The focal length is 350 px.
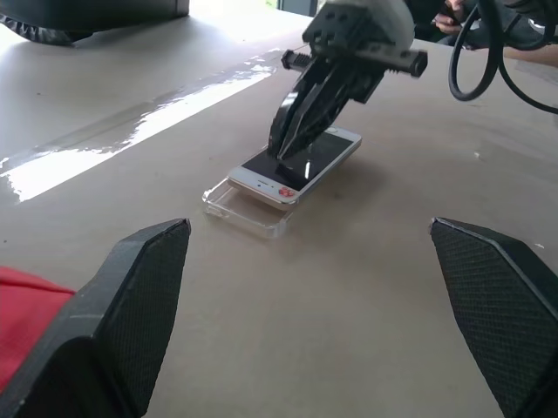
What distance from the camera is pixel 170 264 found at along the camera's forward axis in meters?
0.09

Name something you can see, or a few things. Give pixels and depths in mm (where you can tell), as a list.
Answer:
- clear plastic phone case (246, 210)
- white smartphone (296, 166): 248 mm

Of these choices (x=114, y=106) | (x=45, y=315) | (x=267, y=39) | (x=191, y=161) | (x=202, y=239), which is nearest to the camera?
(x=45, y=315)

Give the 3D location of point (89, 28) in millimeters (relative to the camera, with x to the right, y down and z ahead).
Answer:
(-210, -200, 376)

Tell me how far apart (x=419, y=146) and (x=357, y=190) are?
0.340ft

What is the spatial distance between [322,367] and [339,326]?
24mm

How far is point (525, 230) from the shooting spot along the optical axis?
9.24 inches

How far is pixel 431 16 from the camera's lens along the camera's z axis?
9.22 inches

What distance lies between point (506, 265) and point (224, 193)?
19.1 centimetres

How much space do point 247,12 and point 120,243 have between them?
2.297 ft

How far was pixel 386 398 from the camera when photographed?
0.14 m

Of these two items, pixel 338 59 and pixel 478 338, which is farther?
pixel 338 59

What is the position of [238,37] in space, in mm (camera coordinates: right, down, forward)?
(-62, -262, 524)

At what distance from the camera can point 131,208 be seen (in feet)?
0.72

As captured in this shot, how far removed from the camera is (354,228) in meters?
0.22

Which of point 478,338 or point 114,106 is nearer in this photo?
point 478,338

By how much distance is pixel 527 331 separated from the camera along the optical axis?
0.205ft

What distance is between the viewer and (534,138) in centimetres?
34.7
